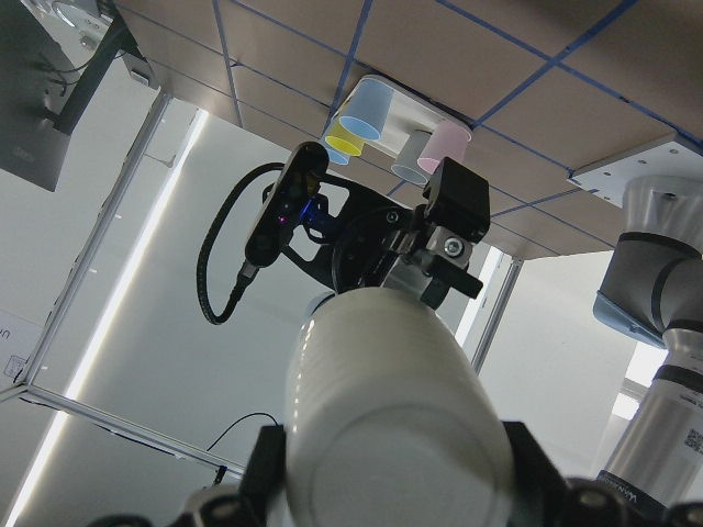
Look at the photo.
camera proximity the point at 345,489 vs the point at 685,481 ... The point at 345,489
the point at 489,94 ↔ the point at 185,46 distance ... 26 inches
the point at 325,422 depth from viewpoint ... 5 inches
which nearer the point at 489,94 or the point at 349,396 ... The point at 349,396
